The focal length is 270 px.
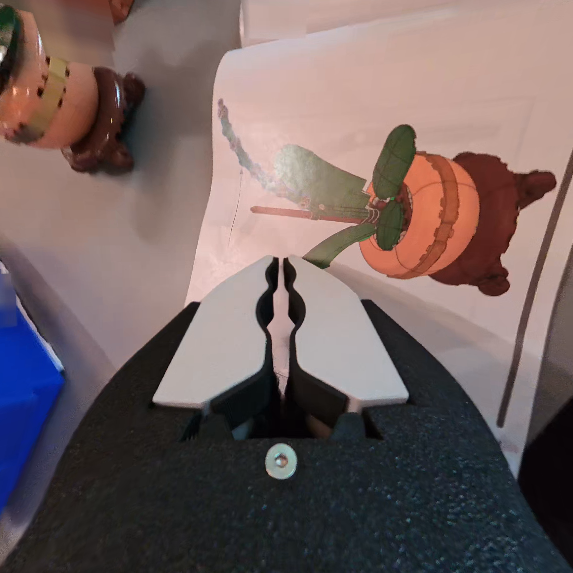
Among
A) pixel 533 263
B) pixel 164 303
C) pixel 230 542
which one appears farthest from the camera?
pixel 164 303

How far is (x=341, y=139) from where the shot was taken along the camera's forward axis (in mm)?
137

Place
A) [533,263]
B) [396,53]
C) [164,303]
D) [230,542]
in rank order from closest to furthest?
1. [230,542]
2. [533,263]
3. [396,53]
4. [164,303]

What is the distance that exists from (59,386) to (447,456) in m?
0.28

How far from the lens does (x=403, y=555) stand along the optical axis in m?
0.04

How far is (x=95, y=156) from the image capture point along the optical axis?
0.20m

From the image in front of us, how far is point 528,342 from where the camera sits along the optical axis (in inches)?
4.12

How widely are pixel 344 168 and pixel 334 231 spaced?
33 millimetres

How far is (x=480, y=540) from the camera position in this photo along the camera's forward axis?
4.3 cm

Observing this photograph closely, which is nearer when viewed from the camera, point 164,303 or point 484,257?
point 484,257

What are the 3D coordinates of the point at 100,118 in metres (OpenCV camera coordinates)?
(-0.137, -0.124, 0.188)

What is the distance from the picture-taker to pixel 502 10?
0.364ft

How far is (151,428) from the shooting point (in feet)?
0.20

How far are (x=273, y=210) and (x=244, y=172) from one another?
34 mm

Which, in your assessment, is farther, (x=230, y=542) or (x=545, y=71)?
(x=545, y=71)

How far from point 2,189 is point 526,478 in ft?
1.69

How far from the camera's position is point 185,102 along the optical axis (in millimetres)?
188

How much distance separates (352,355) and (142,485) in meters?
0.06

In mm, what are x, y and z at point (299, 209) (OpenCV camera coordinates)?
(7, -43, 146)

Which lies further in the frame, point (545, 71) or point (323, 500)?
point (545, 71)

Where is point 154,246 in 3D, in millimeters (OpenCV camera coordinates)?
(-98, -30, 193)

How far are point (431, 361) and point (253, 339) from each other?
0.165 feet

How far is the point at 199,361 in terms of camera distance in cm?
7.4
